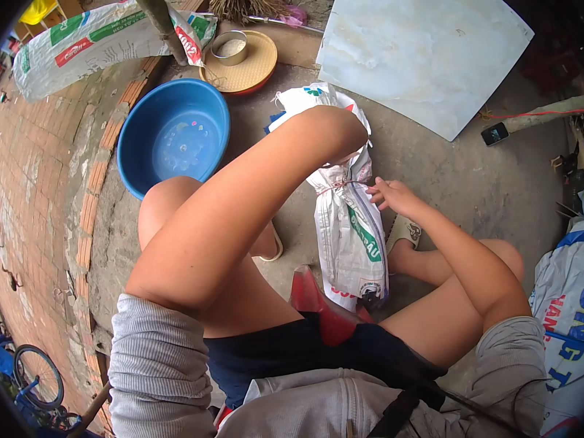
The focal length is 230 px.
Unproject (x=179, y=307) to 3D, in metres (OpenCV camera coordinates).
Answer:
(-0.103, 0.080, 0.175)

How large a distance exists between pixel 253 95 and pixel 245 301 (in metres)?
0.710

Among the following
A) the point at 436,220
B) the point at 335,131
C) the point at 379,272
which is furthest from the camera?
the point at 379,272

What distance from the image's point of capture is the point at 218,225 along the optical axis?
6.75 inches

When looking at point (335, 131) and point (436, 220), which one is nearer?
point (335, 131)

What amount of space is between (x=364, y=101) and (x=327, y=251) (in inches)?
21.98

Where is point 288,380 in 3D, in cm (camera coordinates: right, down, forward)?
(-0.8, 22.2, 25.2)

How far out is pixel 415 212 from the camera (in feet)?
1.160

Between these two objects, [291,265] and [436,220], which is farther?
[291,265]

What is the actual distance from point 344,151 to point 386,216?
62.2 centimetres

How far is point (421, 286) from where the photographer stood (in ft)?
2.369

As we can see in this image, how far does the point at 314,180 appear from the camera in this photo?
545 mm

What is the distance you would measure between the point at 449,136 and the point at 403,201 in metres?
0.606

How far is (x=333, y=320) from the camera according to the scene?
0.424 meters

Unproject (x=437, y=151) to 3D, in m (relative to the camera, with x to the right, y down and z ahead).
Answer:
(0.567, -0.265, 0.721)

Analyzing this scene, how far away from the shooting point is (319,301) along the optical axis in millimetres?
457

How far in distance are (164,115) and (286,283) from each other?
740 mm

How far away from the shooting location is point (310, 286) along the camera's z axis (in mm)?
562

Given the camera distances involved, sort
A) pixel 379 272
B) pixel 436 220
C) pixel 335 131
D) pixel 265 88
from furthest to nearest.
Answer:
pixel 265 88 → pixel 379 272 → pixel 436 220 → pixel 335 131

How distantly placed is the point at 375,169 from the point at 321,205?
0.314 m

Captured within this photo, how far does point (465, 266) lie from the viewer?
25.7 centimetres

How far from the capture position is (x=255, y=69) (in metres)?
0.607

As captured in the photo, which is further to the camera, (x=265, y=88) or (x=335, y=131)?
(x=265, y=88)
